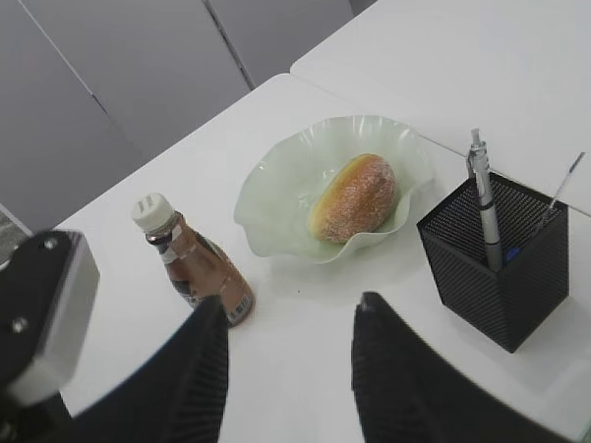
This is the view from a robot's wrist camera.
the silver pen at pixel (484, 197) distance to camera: 36.8 cm
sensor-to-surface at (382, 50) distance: 77.0 cm
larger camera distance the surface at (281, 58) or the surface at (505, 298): The surface at (281, 58)
